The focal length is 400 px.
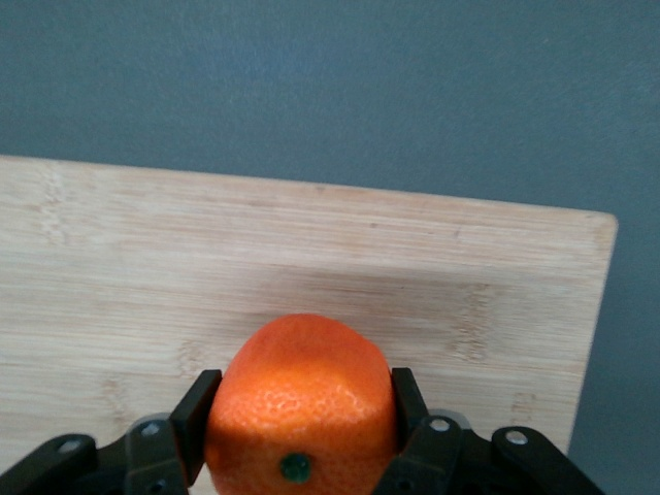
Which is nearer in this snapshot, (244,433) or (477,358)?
(244,433)

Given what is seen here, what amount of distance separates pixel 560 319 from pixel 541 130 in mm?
84

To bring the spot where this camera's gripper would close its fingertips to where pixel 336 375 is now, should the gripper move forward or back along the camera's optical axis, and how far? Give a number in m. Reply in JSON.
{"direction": "back", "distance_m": 0.043}

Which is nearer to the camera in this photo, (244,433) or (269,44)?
(244,433)

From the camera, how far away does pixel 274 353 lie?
0.13m

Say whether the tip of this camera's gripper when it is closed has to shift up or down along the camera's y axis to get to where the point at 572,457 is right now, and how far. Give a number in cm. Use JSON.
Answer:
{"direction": "down", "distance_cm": 4.4}

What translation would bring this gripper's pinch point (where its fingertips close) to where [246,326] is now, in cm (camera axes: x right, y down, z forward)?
(-2.8, -2.9, 1.2)

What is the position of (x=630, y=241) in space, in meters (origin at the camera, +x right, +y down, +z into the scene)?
(0.139, -0.005, 0.185)

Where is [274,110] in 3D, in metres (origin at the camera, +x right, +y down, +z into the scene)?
(-0.025, -0.061, 0.173)

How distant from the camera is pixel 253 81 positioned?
171 mm

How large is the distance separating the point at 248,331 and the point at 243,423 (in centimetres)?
6.4

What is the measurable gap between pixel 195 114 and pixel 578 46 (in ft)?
0.55

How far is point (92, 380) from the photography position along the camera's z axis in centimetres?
18.1

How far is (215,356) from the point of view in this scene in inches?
7.06

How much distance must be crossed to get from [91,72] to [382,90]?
125 mm

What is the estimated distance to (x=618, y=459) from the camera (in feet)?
0.67

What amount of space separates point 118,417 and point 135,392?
0.02m

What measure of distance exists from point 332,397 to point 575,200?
14.5cm

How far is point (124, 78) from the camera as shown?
0.558 feet

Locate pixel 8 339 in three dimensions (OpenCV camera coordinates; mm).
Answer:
(-145, 39, 178)

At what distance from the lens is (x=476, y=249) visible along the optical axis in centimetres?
17.0

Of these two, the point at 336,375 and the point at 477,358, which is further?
the point at 477,358

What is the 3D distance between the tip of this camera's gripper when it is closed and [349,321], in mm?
38

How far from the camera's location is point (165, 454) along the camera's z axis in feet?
0.32

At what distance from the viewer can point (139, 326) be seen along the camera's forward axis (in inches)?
6.95
